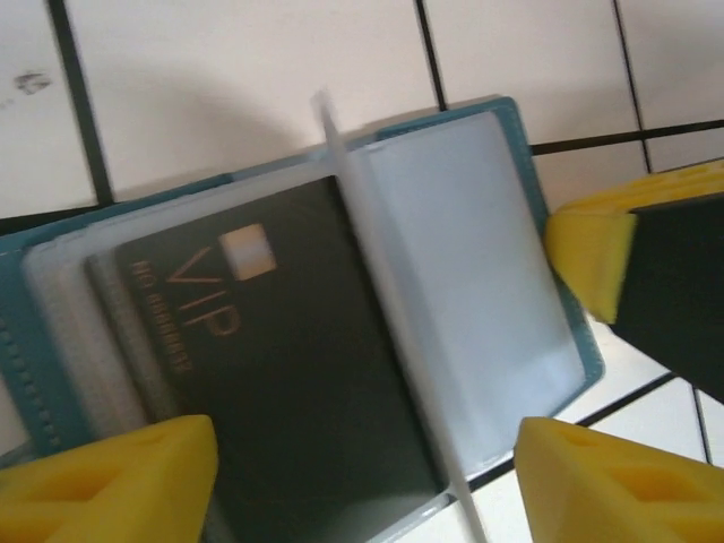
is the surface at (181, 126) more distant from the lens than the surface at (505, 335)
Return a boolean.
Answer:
False
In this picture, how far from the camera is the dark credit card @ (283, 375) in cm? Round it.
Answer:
10 cm.
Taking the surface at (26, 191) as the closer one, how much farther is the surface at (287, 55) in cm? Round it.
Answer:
3 cm.
